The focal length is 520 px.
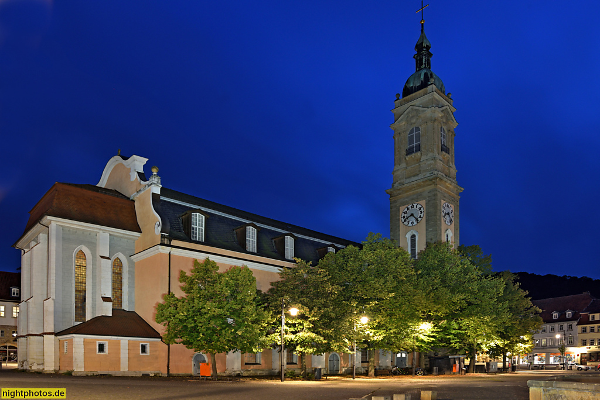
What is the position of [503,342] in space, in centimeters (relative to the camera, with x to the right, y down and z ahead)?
(2018, 1424, 5216)

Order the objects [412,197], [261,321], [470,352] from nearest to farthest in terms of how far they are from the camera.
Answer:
[261,321]
[470,352]
[412,197]

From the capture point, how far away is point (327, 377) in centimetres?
3891

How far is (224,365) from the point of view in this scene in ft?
127

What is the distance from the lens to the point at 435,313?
42562 mm

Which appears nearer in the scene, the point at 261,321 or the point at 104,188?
the point at 261,321

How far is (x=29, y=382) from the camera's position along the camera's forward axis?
909 inches

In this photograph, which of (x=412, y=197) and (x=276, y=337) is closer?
(x=276, y=337)

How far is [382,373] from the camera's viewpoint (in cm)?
4647

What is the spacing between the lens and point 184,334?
3155 cm

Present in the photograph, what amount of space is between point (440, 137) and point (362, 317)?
34.5 meters

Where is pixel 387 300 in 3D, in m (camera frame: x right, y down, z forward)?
(6.58, 7.55, 39.44)

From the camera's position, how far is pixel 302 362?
136 ft

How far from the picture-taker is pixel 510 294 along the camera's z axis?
55031 millimetres

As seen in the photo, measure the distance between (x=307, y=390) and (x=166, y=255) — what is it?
17.6 m

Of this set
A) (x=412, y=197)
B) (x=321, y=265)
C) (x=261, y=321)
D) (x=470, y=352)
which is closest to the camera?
(x=261, y=321)

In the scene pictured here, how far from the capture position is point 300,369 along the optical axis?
42.9 m

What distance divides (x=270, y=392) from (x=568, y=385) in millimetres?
12408

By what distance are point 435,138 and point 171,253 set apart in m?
36.6

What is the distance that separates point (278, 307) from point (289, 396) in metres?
14.2

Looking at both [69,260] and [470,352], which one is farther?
[470,352]

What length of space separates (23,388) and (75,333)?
13083 millimetres

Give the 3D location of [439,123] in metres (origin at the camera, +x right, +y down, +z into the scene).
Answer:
(16.80, -9.19, 63.09)
